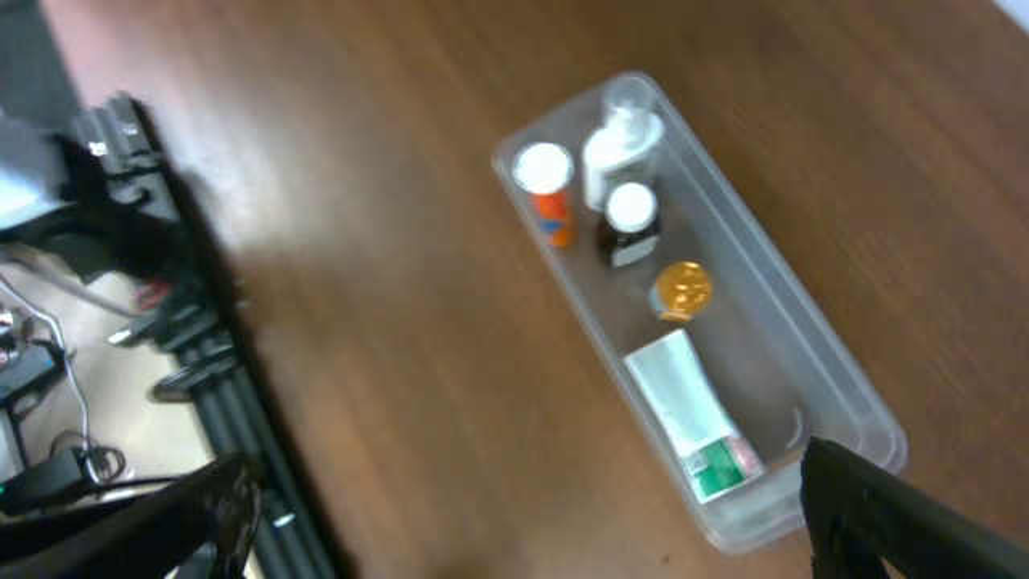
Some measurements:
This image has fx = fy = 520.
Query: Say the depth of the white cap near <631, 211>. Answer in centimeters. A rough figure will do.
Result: 35 centimeters.
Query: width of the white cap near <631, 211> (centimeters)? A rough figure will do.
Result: 3 centimeters.
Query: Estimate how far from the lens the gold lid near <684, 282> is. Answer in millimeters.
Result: 399 millimeters.
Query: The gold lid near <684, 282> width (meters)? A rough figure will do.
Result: 0.04 meters.
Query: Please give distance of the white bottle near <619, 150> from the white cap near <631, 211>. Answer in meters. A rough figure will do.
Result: 0.05 meters.
